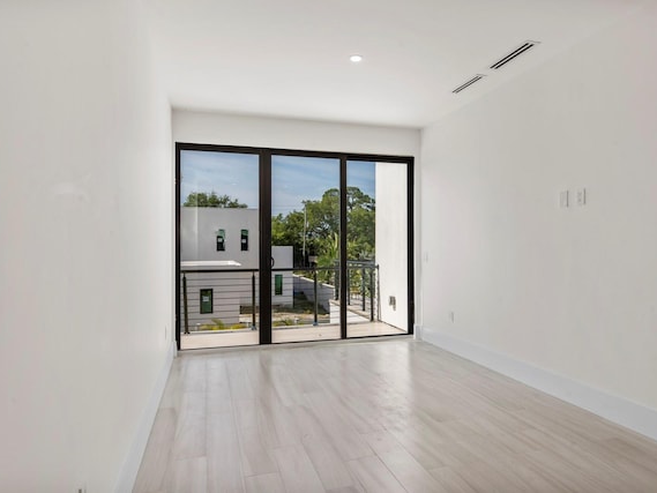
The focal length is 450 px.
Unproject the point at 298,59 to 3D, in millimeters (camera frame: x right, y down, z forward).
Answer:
(-236, -1484, 3600)

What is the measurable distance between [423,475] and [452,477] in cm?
14

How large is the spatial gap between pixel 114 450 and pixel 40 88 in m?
1.46

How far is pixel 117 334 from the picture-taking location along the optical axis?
6.50 feet

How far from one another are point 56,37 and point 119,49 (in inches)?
39.2

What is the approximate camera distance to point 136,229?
2.62m

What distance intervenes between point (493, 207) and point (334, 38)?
7.17 feet

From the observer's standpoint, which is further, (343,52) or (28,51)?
(343,52)

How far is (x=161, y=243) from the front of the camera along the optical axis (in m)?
3.91

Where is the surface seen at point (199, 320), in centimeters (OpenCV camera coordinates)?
(-147, 84, 519)

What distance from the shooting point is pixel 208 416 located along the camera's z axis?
10.3 ft

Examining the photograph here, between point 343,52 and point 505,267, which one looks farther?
point 505,267

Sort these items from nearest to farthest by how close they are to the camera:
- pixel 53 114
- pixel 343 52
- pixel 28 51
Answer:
pixel 28 51, pixel 53 114, pixel 343 52

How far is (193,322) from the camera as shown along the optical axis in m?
5.18

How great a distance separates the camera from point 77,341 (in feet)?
4.52

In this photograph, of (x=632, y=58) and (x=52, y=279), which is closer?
(x=52, y=279)

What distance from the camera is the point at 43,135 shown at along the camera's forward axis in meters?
1.10

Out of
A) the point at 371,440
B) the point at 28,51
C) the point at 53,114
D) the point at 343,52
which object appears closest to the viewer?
the point at 28,51

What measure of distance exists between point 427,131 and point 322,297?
95.8 inches

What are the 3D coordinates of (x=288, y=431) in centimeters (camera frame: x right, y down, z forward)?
(-25, 116, 284)

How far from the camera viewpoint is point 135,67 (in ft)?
8.45

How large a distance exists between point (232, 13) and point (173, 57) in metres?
0.90

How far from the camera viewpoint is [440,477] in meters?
2.25
